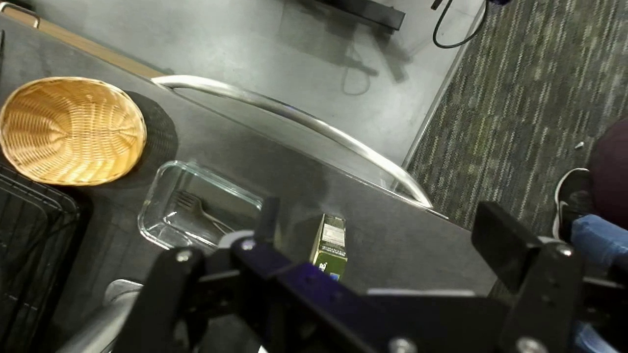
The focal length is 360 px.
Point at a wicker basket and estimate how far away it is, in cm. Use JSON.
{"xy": [72, 128], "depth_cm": 58.6}
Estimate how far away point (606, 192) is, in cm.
127.8
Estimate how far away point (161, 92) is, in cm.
57.3
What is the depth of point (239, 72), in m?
1.455
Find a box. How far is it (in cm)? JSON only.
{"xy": [327, 258], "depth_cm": 39.6}
